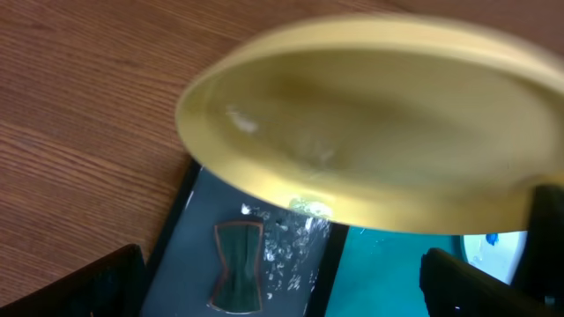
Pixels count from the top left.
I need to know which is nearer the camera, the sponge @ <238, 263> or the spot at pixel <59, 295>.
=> The spot at pixel <59, 295>.
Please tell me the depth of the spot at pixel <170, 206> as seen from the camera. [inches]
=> About 12.6 in.
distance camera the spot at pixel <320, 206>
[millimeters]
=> About 213 mm.
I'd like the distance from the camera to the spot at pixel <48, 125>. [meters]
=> About 0.314 m.
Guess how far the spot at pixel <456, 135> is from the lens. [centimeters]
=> About 13.7 cm.
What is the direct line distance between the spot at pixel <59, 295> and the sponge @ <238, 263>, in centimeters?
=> About 27.2 cm.
